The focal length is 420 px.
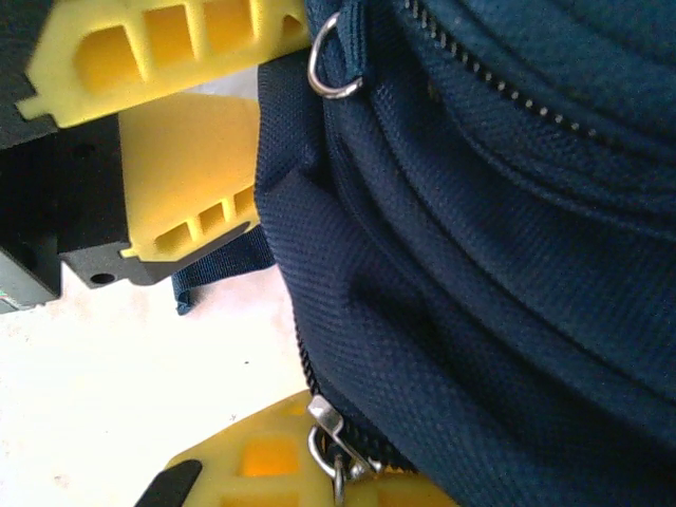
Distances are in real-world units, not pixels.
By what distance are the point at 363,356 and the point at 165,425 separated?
195 mm

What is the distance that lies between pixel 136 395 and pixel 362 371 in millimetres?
212

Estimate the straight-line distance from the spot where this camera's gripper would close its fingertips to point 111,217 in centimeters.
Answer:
7.5

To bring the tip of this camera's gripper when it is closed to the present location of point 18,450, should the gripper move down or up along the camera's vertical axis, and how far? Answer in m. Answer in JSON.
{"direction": "down", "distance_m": 0.089}

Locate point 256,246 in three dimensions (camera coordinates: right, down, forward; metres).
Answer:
(-0.041, -0.006, 0.208)

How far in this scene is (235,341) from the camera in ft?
0.69

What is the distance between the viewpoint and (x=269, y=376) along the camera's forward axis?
198mm

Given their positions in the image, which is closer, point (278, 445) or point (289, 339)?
point (278, 445)

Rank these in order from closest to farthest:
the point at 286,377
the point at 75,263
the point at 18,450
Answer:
1. the point at 75,263
2. the point at 286,377
3. the point at 18,450

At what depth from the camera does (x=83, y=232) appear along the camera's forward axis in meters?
0.10

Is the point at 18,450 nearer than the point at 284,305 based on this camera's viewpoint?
No

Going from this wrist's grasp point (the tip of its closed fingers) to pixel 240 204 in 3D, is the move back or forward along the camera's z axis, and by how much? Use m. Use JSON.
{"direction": "forward", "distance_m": 0.026}

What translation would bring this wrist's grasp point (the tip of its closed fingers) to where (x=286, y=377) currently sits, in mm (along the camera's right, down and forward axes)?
(-25, 20, 100)

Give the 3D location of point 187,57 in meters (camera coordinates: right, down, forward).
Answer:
(-0.027, -0.036, 0.074)

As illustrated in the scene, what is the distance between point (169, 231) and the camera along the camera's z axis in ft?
0.37

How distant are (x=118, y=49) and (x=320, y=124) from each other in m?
0.04

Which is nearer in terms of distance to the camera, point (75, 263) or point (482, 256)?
point (482, 256)

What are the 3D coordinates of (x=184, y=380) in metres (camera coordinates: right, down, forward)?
(-0.082, 0.065, 0.219)

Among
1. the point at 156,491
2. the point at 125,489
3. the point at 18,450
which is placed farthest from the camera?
the point at 18,450

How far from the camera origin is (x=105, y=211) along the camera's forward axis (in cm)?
10.6

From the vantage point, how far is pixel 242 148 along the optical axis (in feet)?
0.40

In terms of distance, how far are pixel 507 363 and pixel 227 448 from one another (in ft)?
0.15

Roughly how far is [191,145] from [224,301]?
0.11m

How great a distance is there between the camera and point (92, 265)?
0.345 ft

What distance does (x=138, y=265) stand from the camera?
110 millimetres

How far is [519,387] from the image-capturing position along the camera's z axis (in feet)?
0.20

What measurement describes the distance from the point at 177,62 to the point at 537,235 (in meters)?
0.07
